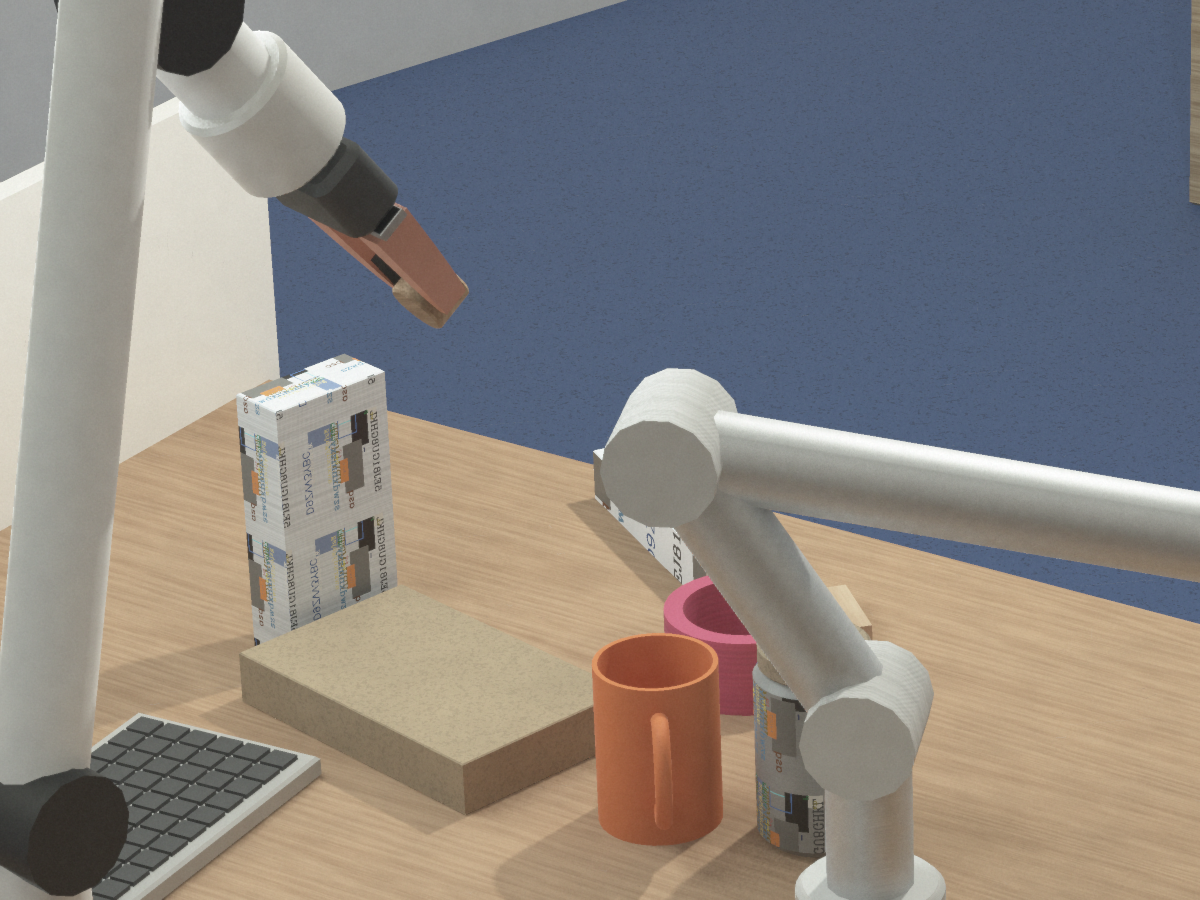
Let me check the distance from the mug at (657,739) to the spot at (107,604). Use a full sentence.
The segment joining the mug at (657,739) and the spot at (107,604) has a length of 0.51 m.

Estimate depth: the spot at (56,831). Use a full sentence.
Along the camera's viewing axis, the spot at (56,831) is 2.62 m out.

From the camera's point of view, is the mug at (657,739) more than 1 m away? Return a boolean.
true

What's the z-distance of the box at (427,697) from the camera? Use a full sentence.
The camera depth at the box at (427,697) is 3.06 m.

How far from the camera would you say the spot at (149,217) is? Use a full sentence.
From where the picture was taken, the spot at (149,217) is about 3.43 m away.

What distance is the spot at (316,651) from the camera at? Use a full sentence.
The camera's distance to the spot at (316,651) comes out to 3.12 m.

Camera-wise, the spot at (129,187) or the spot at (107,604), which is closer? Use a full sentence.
Comparing the spot at (129,187) and the spot at (107,604), the smaller distance from the camera belongs to the spot at (129,187).

